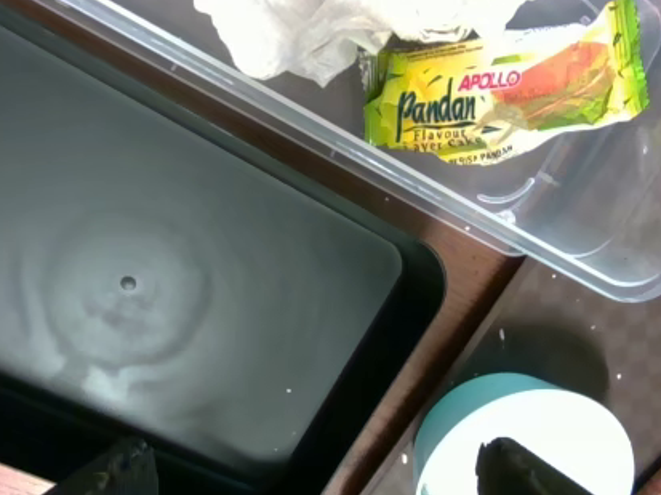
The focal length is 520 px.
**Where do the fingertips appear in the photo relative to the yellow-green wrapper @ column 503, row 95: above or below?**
In the photo, the fingertips are below the yellow-green wrapper @ column 503, row 95.

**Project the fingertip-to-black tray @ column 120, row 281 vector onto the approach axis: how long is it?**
The black tray @ column 120, row 281: 16.9 centimetres.

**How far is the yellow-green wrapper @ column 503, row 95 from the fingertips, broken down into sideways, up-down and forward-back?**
Move 9.2 centimetres right, 4.3 centimetres up and 19.3 centimetres forward.

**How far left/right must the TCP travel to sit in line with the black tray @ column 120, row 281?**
Just about 9.9 centimetres left.

